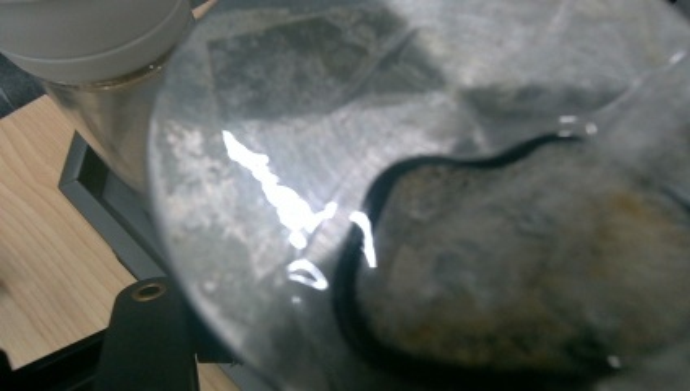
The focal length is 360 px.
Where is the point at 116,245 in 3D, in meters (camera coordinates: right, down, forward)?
(-0.107, 0.023, 0.166)

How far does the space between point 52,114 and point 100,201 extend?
0.885 feet

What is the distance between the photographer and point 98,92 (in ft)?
0.361

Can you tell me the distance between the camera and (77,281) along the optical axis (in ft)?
0.953

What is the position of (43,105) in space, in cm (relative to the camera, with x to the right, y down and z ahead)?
(-31.6, -9.5, 36.9)

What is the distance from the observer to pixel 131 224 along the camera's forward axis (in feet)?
0.608

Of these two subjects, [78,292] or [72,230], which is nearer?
[78,292]

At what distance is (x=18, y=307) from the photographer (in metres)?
0.280

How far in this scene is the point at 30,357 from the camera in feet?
0.866

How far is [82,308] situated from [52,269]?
0.152 ft

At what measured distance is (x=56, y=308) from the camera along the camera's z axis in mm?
280

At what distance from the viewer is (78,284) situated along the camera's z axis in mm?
289

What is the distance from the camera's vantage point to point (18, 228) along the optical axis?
0.308 metres

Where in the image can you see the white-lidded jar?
[88, 49]

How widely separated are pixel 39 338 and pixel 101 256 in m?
0.070

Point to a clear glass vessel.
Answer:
(423,196)

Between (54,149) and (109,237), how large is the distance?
0.257m
